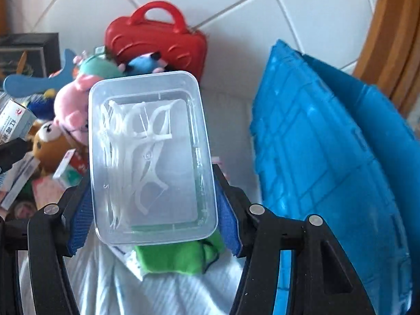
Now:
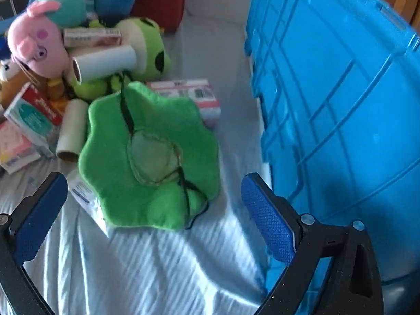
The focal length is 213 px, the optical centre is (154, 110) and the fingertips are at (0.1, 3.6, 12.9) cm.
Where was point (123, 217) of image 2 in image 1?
[156, 264]
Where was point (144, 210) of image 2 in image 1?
[172, 259]
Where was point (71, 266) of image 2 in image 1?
[108, 304]
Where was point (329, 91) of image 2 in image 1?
[312, 183]
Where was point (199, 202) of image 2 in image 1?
[211, 254]
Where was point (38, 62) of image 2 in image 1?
[82, 133]
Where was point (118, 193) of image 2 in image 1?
[151, 245]
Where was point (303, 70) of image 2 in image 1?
[298, 164]
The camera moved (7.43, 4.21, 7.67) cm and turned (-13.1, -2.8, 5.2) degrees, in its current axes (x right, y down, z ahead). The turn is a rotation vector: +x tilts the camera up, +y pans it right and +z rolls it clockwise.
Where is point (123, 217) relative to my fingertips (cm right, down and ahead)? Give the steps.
Match in image 1: (156, 264)
Lens distortion: too large to triangulate
Depth by eye: about 23.9 cm
Right of the camera: about -3.8 cm
Down from the camera: about 13.3 cm
From the fingertips = (right, down, depth) - fingertips = (-3.8, 13.3, 23.9) - (0.1, 3.6, 12.9) = (-3.9, 9.7, 11.0) cm
Between the fingers? no
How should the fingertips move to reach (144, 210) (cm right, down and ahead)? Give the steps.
Match in image 1: (172, 259)
Lens distortion: too large to triangulate
Depth by eye: about 24.9 cm
Right of the camera: about -1.2 cm
Down from the camera: about 12.7 cm
From the fingertips = (right, down, depth) - fingertips = (-1.2, 12.7, 24.9) - (0.1, 3.6, 12.9) = (-1.3, 9.1, 12.0) cm
Between the fingers? no
